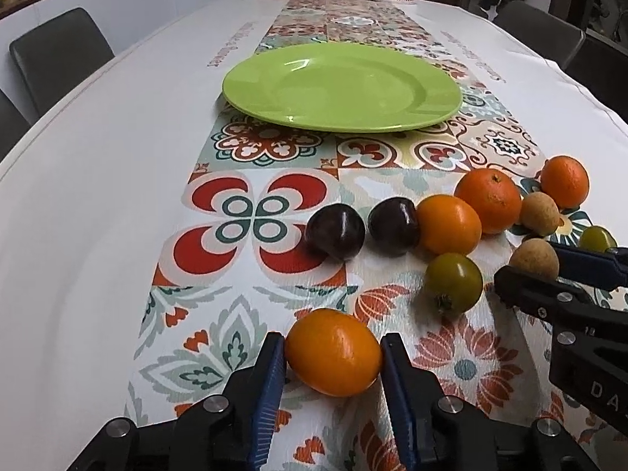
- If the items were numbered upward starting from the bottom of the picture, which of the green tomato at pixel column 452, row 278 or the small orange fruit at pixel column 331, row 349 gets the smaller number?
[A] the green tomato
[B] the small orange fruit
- B
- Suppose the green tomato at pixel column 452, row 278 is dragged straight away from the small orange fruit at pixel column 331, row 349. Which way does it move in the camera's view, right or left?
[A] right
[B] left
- A
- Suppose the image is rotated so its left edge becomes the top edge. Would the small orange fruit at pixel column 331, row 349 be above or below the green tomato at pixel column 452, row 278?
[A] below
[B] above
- B
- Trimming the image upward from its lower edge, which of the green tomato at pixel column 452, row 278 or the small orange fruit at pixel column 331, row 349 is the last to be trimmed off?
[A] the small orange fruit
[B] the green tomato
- B
